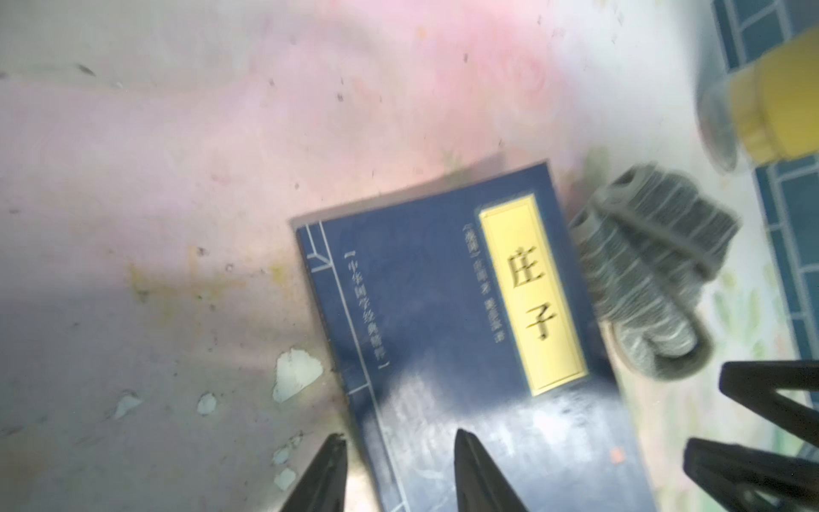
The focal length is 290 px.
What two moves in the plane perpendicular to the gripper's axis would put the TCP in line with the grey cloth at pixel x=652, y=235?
16.9 cm right, 2.3 cm up.
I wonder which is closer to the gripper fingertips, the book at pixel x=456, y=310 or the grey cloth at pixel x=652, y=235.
The book.
